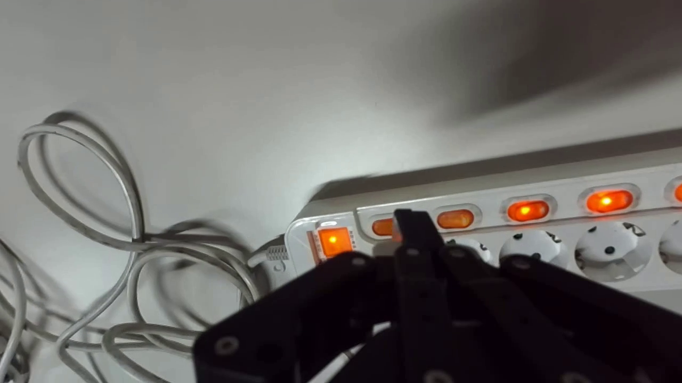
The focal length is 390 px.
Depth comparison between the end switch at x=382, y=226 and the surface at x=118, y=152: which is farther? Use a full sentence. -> Of the end switch at x=382, y=226 and the surface at x=118, y=152, the one with the larger depth is the surface at x=118, y=152.
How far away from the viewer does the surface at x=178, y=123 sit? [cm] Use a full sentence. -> The surface at x=178, y=123 has a depth from the camera of 30.5cm.
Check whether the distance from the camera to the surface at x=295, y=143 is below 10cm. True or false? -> False
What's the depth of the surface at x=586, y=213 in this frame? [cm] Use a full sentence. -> From the viewpoint of this photo, the surface at x=586, y=213 is 22.5cm away.
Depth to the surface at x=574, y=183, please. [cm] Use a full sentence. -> From the lens, the surface at x=574, y=183 is about 22.1cm away.
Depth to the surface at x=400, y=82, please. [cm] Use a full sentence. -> Seen from the camera, the surface at x=400, y=82 lies at a depth of 25.8cm.
